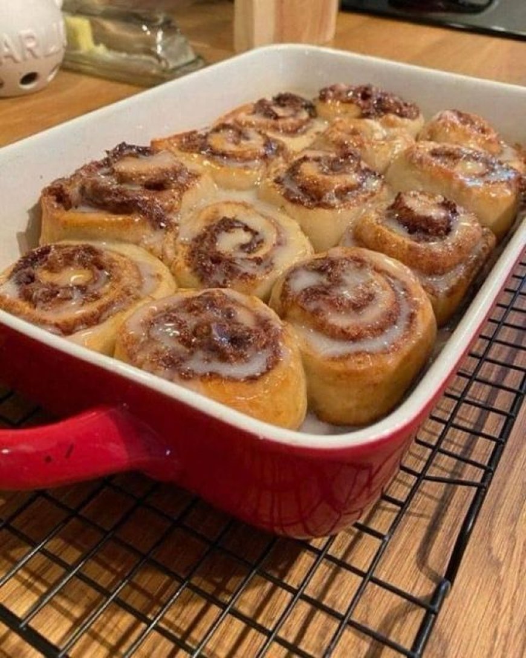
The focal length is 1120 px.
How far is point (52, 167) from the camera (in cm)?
55.1
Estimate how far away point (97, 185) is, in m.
0.523
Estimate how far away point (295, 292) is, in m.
0.458
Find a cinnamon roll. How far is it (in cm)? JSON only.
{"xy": [220, 351], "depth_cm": 41.5}
